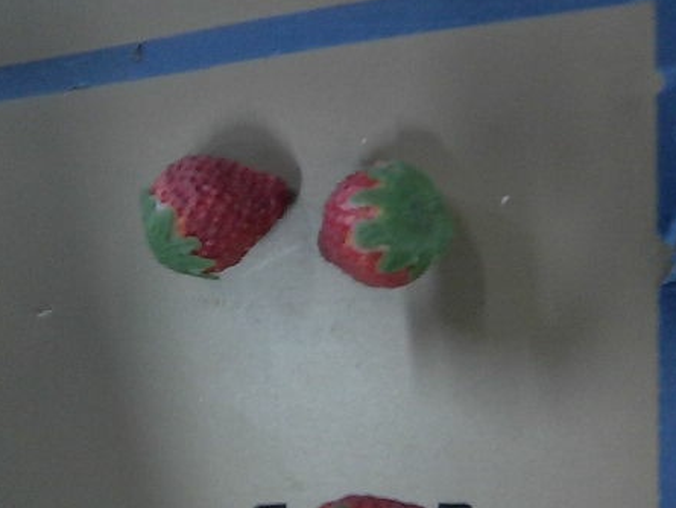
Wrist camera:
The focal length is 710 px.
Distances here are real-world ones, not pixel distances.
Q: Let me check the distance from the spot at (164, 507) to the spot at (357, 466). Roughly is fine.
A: My estimate is 7 cm.
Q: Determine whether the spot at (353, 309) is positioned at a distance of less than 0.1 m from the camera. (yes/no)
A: no
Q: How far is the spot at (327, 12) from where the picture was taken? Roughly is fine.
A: The depth is 19 cm.
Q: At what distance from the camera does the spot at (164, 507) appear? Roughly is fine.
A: 23 cm.
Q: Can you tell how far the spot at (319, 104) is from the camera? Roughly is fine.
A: Approximately 19 cm.
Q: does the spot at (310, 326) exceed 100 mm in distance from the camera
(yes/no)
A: yes
